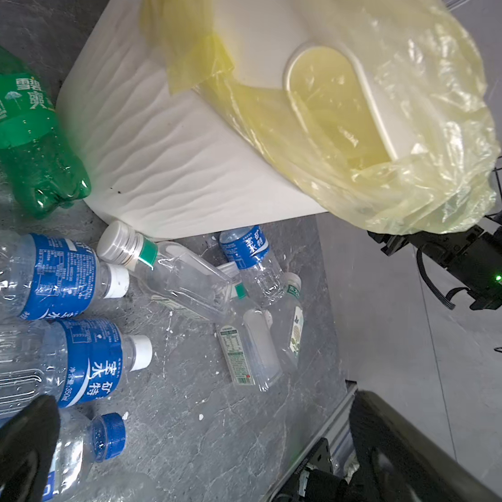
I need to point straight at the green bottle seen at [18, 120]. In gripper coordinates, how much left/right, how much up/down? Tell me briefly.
It's 14.1 cm to the left and 6.1 cm up.

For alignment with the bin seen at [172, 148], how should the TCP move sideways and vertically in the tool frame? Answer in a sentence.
The horizontal and vertical correction to target the bin seen at [172, 148] is 2.1 cm to the left and 4.8 cm up.

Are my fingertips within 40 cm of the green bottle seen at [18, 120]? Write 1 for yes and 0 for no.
1

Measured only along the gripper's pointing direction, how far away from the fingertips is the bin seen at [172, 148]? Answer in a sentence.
The along-axis distance from the fingertips to the bin seen at [172, 148] works out to 14.9 cm.

